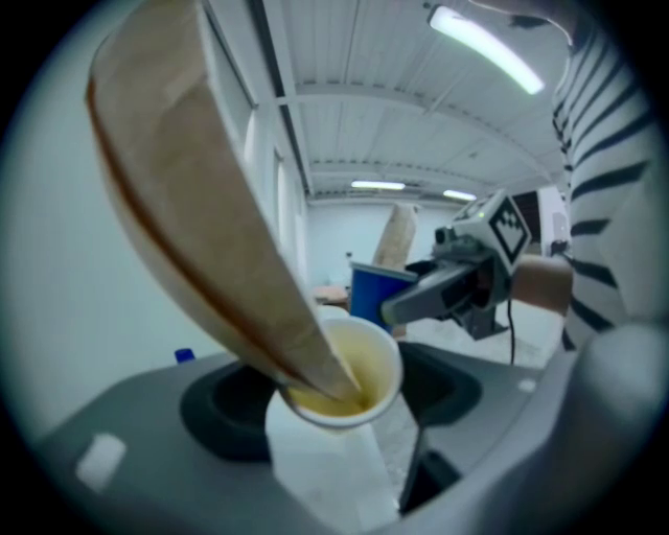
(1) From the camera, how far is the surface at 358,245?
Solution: 4.18m
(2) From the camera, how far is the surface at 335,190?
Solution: 3.95m
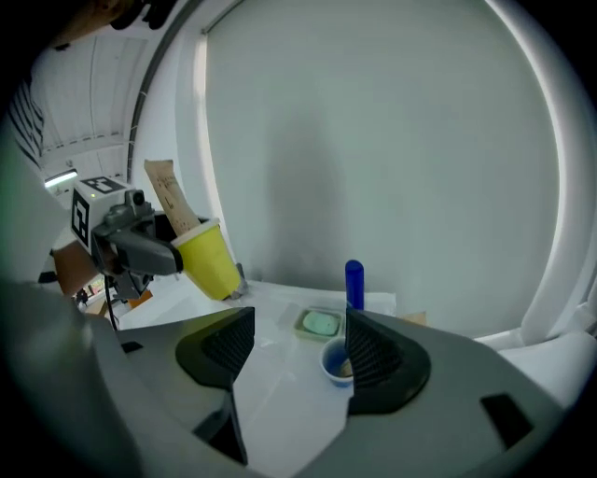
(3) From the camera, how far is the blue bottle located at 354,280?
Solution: 0.22m
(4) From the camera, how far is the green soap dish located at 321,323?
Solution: 0.31m
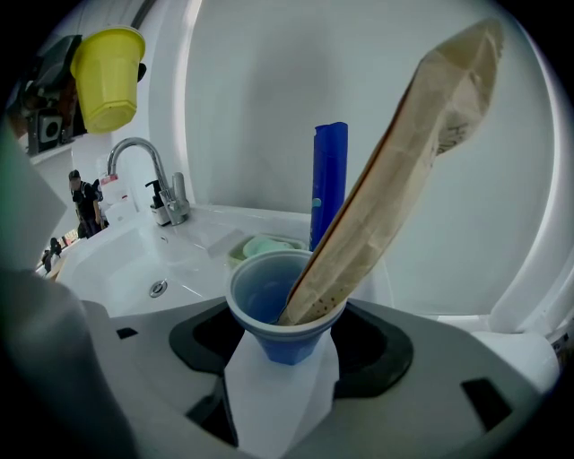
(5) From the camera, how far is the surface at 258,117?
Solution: 0.32m
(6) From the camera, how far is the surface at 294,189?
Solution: 0.37m
